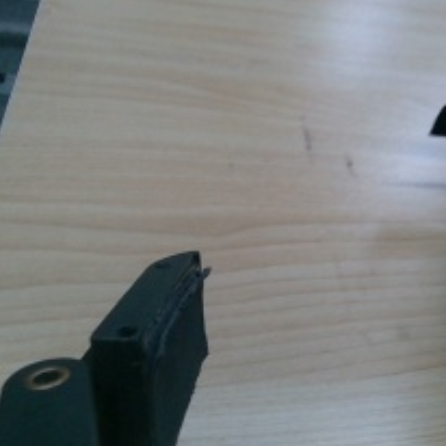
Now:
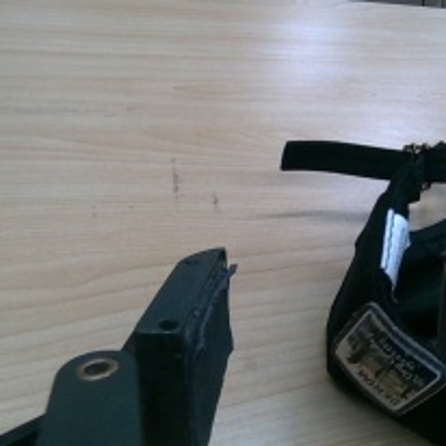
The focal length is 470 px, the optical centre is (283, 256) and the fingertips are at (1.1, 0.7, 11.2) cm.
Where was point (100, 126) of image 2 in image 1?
[227, 77]
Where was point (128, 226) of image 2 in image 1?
[265, 180]
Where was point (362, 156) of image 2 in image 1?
out of view
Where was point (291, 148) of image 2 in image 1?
[445, 113]
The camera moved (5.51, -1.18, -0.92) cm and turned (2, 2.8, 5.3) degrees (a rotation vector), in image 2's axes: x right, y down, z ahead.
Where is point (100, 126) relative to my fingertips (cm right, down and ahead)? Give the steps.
Match in image 1: (227, 77)
Lens distortion: small
Without the rotation = (227, 77) rotated by (-2, -2.8, -5.3) degrees = (189, 101)
Shift in x = 189 - 100 = 89 px
Pixels from centre = 189 - 283 = -94 px
Depth = (focal length · move right - pixels from centre · move ahead) / shift = (470 · 5.51 - (-94) · (-0.92)) / 89 = (2589.7 - 86.48) / 89 = 2503.22 / 89 = 28.1 cm
Right of the camera = (x - centre x) · depth / focal length = (100 - 283) · 28.1 / 470 = -10.9 cm
Down from the camera = (y - centre y) · depth / focal length = (126 - 256) · 28.1 / 470 = -7.8 cm
Offset = (right, down, depth) - fingertips = (-10.9, -7.8, 28.1) - (1.1, 0.7, 11.2) = (-12.0, -8.5, 16.9) cm
Between the fingers? no
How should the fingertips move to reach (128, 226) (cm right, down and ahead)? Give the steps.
Match in image 1: (265, 180)
Lens distortion: small
Without the rotation = (265, 180) rotated by (-2, -2.8, -5.3) degrees = (236, 200)
Shift in x = 236 - 128 = 108 px
Pixels from centre = 236 - 283 = -47 px
Depth = (focal length · move right - pixels from centre · move ahead) / shift = (470 · 5.51 - (-47) · (-0.92)) / 108 = (2589.7 - 43.24) / 108 = 2546.46 / 108 = 23.6 cm
Right of the camera = (x - centre x) · depth / focal length = (128 - 283) · 23.6 / 470 = -7.8 cm
Down from the camera = (y - centre y) · depth / focal length = (226 - 256) · 23.6 / 470 = -1.5 cm
Offset = (right, down, depth) - fingertips = (-7.8, -1.5, 23.6) - (1.1, 0.7, 11.2) = (-8.9, -2.2, 12.4) cm
Between the fingers? no
